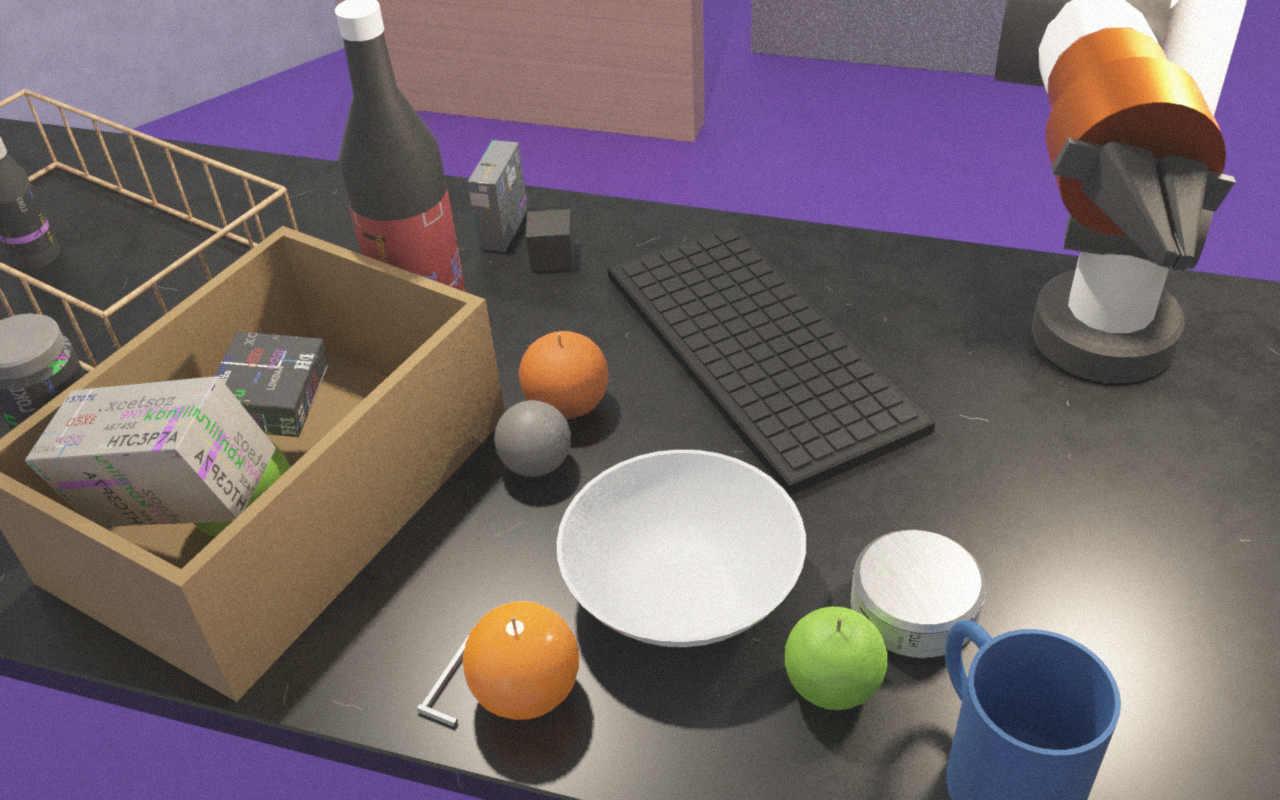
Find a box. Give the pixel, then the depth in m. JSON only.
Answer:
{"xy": [153, 453], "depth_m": 0.761}

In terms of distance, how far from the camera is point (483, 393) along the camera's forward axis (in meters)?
0.947

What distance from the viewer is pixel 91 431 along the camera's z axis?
79.6 cm

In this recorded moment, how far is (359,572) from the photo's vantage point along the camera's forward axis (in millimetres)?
881

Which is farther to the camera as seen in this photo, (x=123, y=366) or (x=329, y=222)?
(x=329, y=222)

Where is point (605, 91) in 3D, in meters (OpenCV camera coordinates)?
(-0.080, -0.716, 2.888)

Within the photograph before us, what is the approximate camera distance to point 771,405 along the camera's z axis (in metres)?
0.960

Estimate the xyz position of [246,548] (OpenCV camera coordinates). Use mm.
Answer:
(-242, 91, 765)

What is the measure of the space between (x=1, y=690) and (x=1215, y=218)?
2429 millimetres

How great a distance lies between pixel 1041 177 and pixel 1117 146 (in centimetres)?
222.1

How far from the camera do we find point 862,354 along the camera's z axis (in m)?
1.002

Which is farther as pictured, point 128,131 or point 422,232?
point 128,131

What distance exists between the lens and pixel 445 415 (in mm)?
911

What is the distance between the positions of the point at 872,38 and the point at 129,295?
2463 mm

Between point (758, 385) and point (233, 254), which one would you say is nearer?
point (758, 385)

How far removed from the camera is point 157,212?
48.26 inches

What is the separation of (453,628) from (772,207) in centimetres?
199.8

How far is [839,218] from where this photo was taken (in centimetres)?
266.9
